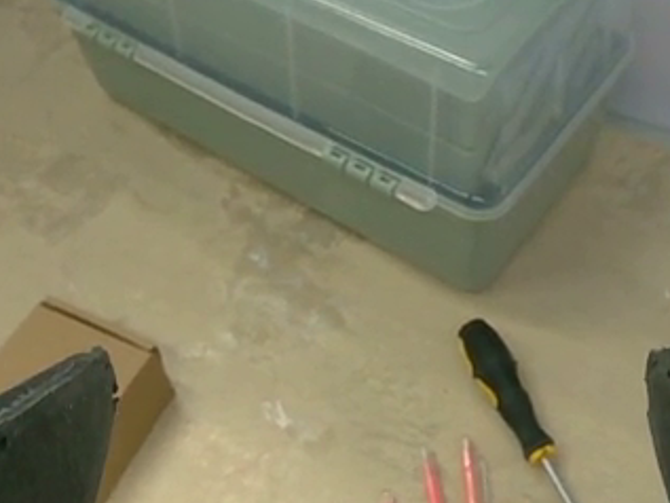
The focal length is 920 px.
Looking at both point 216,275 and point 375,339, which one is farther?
point 216,275

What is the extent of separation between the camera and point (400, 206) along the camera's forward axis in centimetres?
60.5

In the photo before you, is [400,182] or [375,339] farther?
[375,339]

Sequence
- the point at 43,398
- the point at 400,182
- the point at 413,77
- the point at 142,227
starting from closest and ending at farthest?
the point at 43,398
the point at 413,77
the point at 400,182
the point at 142,227

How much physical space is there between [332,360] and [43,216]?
0.270m

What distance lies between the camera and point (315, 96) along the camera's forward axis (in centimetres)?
59.4

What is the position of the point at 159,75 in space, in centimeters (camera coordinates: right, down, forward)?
(-12.8, -13.1, 67.9)

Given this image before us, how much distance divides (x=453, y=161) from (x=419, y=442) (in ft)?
0.594

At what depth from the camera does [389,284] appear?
669 mm

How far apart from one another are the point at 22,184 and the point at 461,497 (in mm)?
433

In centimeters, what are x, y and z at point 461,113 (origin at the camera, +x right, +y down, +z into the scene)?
(7.3, -7.9, 51.7)

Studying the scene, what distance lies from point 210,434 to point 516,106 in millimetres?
287

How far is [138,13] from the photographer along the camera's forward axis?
670 mm

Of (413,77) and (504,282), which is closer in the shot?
(413,77)

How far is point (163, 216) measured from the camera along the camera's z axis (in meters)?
0.727

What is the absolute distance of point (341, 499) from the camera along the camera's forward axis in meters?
0.576

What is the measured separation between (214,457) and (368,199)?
7.68 inches

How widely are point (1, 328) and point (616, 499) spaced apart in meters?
0.435

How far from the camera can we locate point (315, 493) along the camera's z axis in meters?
0.580

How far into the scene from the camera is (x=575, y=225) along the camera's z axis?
686 millimetres

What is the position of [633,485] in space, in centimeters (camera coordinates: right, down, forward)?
(18.3, 14.2, 56.3)

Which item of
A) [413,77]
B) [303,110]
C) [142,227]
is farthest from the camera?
[142,227]

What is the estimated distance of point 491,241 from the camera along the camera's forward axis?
0.602 metres
